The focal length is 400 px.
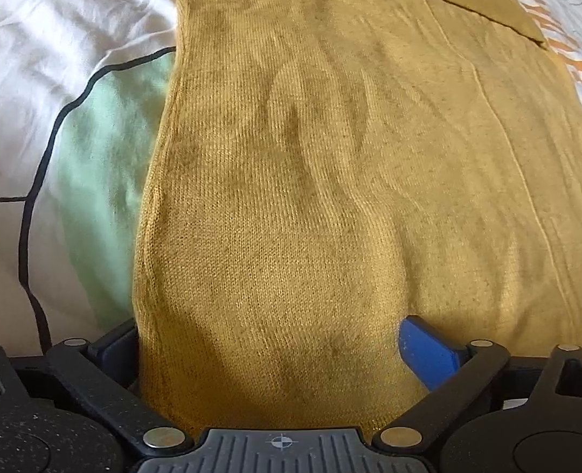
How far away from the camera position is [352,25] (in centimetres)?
23.7

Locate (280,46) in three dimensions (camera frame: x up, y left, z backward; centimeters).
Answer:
(10.3, 0.5, -20.1)

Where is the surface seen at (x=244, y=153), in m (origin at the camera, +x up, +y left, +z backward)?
(0.034, 0.019, -0.160)

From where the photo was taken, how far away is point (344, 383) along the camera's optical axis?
0.428ft

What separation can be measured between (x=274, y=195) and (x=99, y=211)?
0.220ft

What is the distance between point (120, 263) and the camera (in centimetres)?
13.0

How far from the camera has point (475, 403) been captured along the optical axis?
0.07m

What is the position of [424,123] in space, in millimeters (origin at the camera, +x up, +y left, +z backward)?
(62, -74, -207)

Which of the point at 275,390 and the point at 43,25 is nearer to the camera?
the point at 275,390

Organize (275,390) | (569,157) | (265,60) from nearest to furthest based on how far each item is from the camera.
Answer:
(275,390) → (265,60) → (569,157)

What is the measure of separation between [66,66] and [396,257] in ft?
0.56

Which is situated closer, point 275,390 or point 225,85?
point 275,390

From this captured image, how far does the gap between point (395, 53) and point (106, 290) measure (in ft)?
0.71

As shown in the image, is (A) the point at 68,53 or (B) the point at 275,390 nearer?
(B) the point at 275,390

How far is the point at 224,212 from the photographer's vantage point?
0.14m

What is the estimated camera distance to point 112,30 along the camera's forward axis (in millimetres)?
170

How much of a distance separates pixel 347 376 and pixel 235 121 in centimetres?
11.2

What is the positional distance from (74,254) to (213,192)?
5.6 centimetres

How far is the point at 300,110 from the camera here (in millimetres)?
184

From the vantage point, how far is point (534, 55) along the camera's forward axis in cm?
32.3

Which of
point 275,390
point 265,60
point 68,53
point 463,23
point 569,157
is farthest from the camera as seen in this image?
point 463,23

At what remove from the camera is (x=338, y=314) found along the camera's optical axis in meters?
0.14

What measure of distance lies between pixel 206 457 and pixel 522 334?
0.16 m
